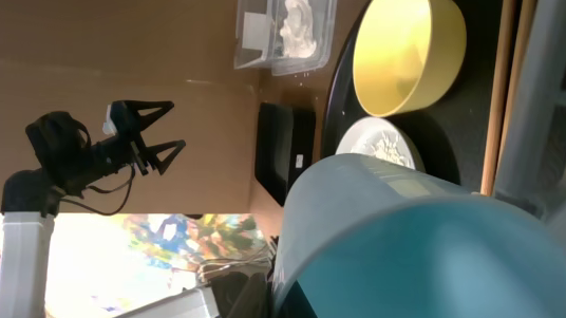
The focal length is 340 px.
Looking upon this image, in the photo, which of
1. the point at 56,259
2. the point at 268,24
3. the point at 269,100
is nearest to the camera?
the point at 268,24

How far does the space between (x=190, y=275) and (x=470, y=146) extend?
2817 mm

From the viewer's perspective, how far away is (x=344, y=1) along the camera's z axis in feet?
1.711

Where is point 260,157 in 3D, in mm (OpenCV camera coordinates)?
(-56, -2, 836)

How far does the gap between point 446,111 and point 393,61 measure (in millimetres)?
89

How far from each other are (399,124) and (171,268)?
2.713 metres

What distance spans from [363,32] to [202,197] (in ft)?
2.632

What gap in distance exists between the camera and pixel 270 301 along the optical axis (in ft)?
0.252

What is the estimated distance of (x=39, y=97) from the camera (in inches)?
33.55

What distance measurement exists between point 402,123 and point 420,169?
0.205 feet

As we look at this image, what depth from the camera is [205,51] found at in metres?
0.957

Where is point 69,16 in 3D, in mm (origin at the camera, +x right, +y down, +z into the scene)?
(-532, -355, 836)

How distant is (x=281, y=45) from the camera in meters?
0.694

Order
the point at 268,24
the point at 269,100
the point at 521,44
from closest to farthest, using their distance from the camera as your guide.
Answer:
the point at 521,44
the point at 268,24
the point at 269,100

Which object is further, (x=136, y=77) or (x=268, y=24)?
(x=136, y=77)

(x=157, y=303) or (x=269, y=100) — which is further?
(x=269, y=100)

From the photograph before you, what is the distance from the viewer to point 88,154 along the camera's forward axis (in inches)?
21.22

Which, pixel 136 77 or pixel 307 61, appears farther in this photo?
pixel 136 77

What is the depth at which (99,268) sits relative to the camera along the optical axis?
252.8 centimetres

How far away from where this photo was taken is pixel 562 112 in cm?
14.1

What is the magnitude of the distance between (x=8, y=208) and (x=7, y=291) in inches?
4.54

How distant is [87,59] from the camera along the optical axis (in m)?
0.868

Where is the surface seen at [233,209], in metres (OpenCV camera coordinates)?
(-0.157, 0.162, 1.089)
